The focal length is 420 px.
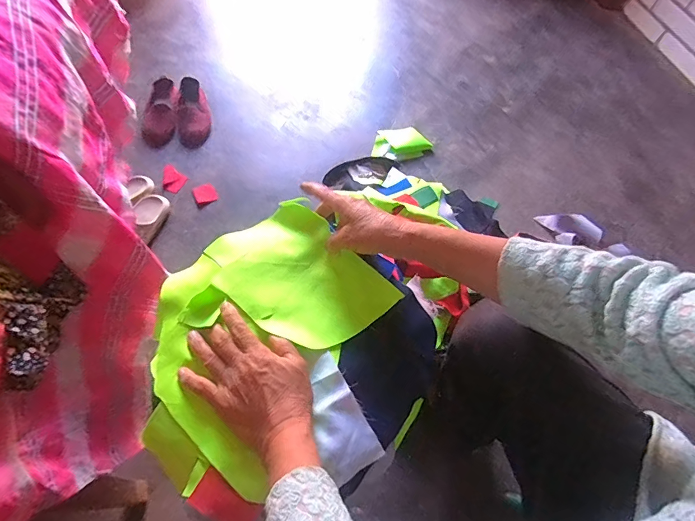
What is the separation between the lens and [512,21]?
1.704 meters

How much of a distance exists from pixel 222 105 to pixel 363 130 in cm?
45.4

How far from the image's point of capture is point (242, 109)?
1322 mm

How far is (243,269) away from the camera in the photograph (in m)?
0.512

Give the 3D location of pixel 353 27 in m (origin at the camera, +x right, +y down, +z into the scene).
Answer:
(0.026, -0.930, 1.654)

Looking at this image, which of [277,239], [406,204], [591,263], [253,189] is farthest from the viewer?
[253,189]

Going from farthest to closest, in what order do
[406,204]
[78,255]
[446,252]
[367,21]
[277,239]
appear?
[367,21], [406,204], [78,255], [277,239], [446,252]

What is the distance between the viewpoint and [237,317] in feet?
1.517

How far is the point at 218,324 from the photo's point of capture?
0.468 meters

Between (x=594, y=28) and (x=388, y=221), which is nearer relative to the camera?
(x=388, y=221)

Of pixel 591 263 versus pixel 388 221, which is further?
pixel 388 221

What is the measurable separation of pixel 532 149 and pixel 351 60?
2.253 ft

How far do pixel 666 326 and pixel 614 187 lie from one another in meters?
1.060

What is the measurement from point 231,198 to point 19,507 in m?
0.807

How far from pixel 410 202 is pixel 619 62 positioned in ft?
4.056

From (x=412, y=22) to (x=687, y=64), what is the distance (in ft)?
3.394

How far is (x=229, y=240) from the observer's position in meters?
0.545

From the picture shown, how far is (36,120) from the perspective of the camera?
530 millimetres

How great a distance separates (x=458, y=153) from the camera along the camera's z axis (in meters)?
1.256

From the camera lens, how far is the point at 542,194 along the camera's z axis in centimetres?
116.5

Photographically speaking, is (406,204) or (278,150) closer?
(406,204)

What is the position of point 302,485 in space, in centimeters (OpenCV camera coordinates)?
(-3.6, 18.1, 34.7)

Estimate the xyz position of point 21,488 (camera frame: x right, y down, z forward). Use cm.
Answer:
(-34.1, 23.8, 45.3)
